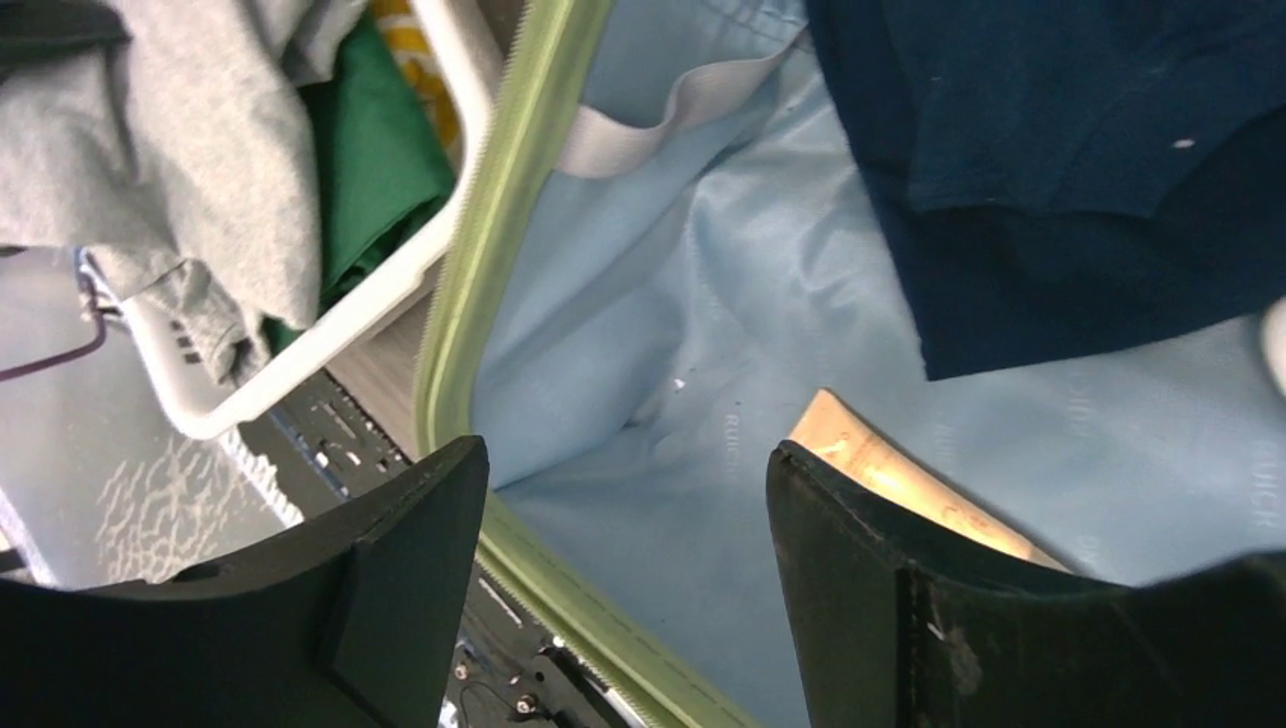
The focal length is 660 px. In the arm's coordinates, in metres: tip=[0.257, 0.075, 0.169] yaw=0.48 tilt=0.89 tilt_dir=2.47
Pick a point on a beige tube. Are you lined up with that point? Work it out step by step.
Beige tube: pixel (895, 478)
Where the gripper would land if lowered vertically: (785, 386)
Error right in the picture ≈ 0.047 m
Error up in the picture ≈ -0.033 m
Picture right, in the arm's axes = (cos(yaw), sin(yaw)) = (cos(0.48), sin(0.48)) = (0.887, 0.462)
Picture up, in the arm's axes = (-sin(yaw), cos(yaw)) = (-0.462, 0.887)
Move = error right * picture right + error up * picture up = 0.047 * (0.887, 0.462) + (-0.033) * (-0.462, 0.887) = (0.057, -0.008) m
New position = tip + move = (0.257, 0.075) + (0.057, -0.008) = (0.314, 0.067) m
Distance to move = sqrt(0.057^2 + (-0.008)^2) = 0.058 m
Lined up (within 0.02 m)? 0.058 >= 0.02, so no
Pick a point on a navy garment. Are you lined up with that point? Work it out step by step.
Navy garment: pixel (1062, 152)
Where the gripper would land if lowered vertically: (785, 386)
Error right in the picture ≈ 0.093 m
Error up in the picture ≈ 0.078 m
Picture right, in the arm's axes = (cos(yaw), sin(yaw)) = (cos(0.48), sin(0.48)) = (0.887, 0.462)
Picture up, in the arm's axes = (-sin(yaw), cos(yaw)) = (-0.462, 0.887)
Move = error right * picture right + error up * picture up = 0.093 * (0.887, 0.462) + 0.078 * (-0.462, 0.887) = (0.046, 0.112) m
New position = tip + move = (0.257, 0.075) + (0.046, 0.112) = (0.303, 0.187) m
Distance to move = sqrt(0.046^2 + 0.112^2) = 0.121 m
Lined up (within 0.02 m)? 0.121 >= 0.02, so no
